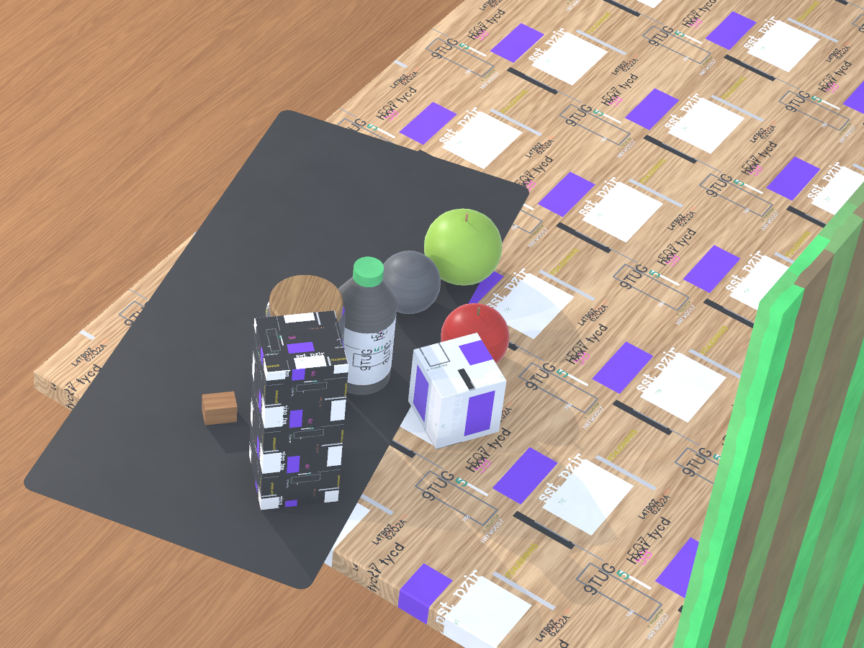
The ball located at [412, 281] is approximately 0.05 m in width.
